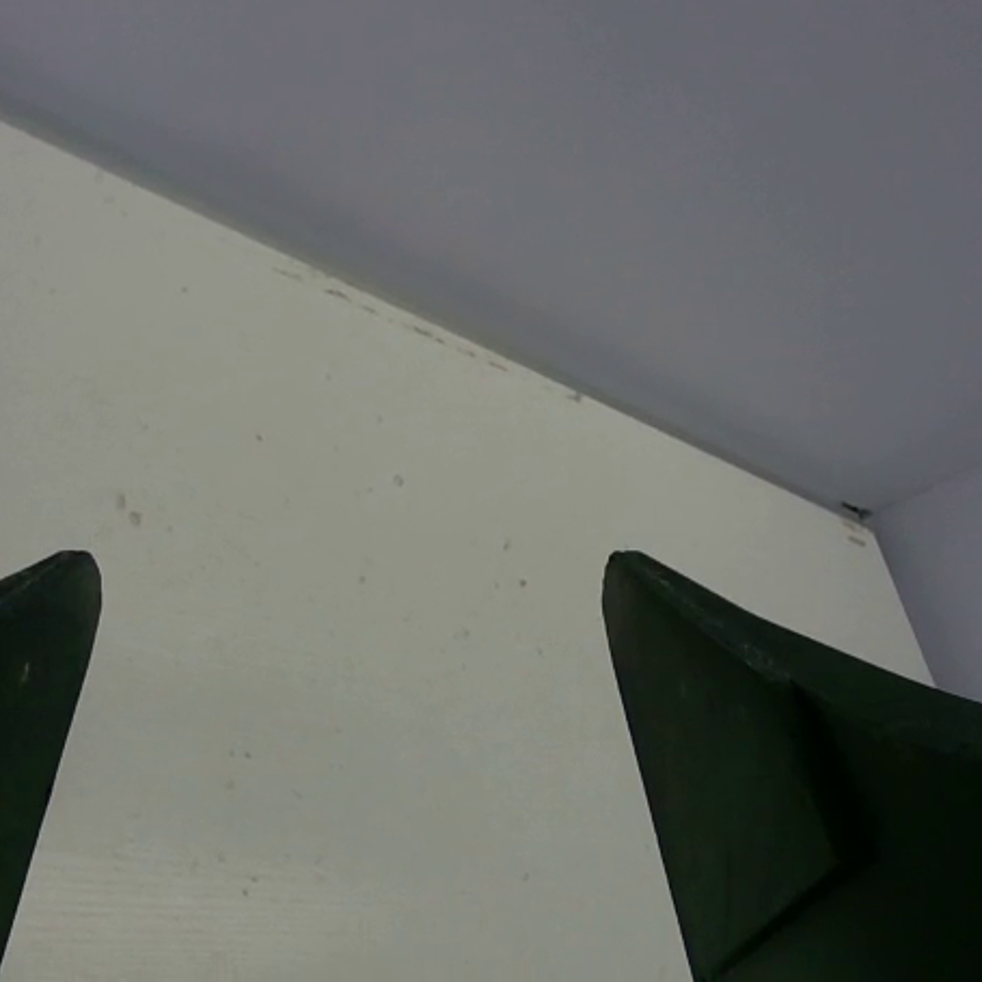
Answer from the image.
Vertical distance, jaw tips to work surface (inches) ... 9.9
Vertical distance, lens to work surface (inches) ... 14.4
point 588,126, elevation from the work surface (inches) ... 7.0
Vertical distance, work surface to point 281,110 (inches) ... 3.1
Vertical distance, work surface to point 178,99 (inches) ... 2.0
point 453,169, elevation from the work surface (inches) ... 4.0
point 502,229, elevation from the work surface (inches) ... 3.2
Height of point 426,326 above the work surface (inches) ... 0.0
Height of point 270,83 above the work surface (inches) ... 3.6
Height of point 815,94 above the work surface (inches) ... 10.9
